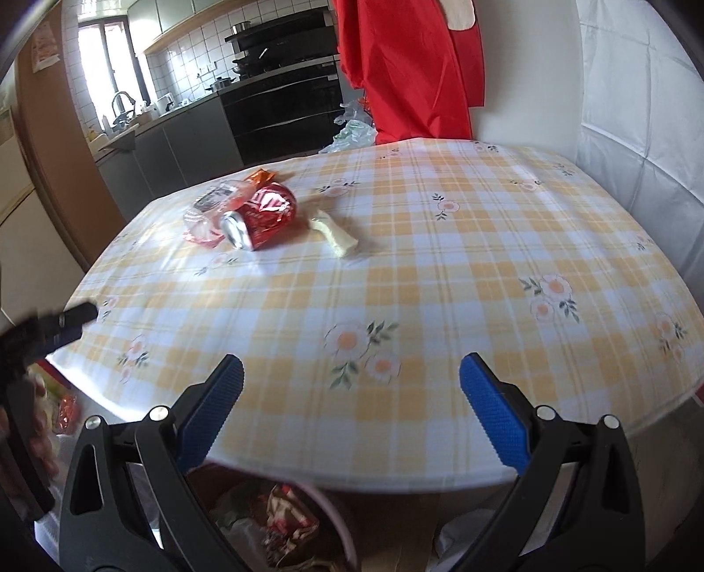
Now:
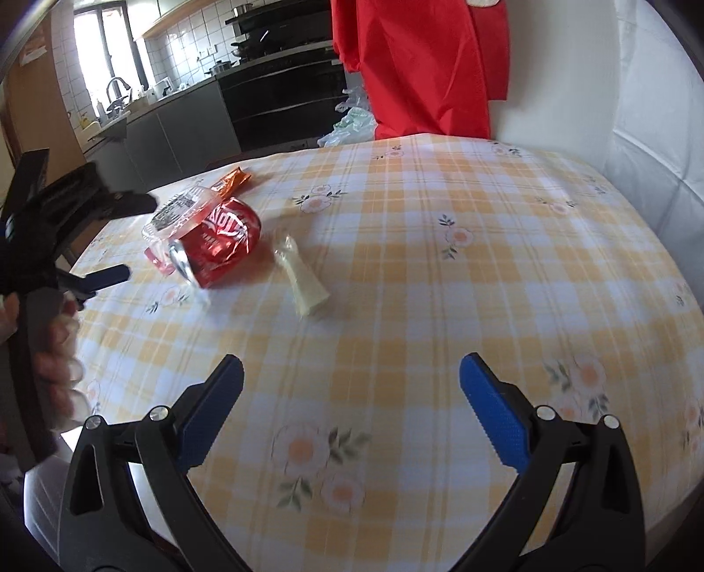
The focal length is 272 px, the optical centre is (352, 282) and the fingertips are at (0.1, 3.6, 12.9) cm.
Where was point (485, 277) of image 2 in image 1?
[468, 228]
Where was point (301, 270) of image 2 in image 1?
[335, 227]
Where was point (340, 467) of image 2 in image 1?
[379, 347]
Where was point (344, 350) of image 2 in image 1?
[372, 275]
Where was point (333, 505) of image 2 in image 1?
[376, 376]
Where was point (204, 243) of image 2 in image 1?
[251, 217]
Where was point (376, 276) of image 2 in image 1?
[390, 232]
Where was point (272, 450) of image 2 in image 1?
[324, 344]
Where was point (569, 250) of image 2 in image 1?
[534, 212]
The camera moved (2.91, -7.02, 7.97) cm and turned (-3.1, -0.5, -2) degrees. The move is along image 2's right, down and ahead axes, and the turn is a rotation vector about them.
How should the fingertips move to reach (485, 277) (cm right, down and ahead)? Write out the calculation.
Same point in image 1: (468, 228)
Lens distortion: too large to triangulate
Depth ~ 21.6 cm
Right of the camera ~ 11.5 cm
Down from the camera ~ -0.4 cm
From the fingertips = (right, down, depth) - fingertips = (11.5, -0.4, 21.6) - (0.1, 3.6, 12.9) = (11.4, -4.0, 8.7) cm
Between the fingers? no
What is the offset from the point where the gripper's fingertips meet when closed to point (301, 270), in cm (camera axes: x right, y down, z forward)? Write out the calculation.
Same point in image 1: (335, 227)
Lens distortion: small
Without the rotation = (335, 227) rotated by (3.1, 0.5, 2) degrees = (339, 211)
Shift in y = 211 - 270 = -59 px
Pixels from centre = 211 - 282 = -71 px
Depth = (focal length * move down - pixels from centre * move ahead) / shift = (272 * (-7.02) - (-71) * 7.97) / (-59) = (-1909.44 - (-565.87)) / (-59) = -1343.57 / (-59) = 22.8 cm
Right of the camera = (x - centre x) * depth / focal length = (301 - 352) * 22.8 / 272 = -4.3 cm
Down from the camera = (y - centre y) * depth / focal length = (270 - 282) * 22.8 / 272 = -1.0 cm
From the fingertips = (right, down, depth) - fingertips = (-4.3, -1.0, 22.8) - (0.1, 3.6, 12.9) = (-4.4, -4.6, 9.9) cm
Between the fingers? no
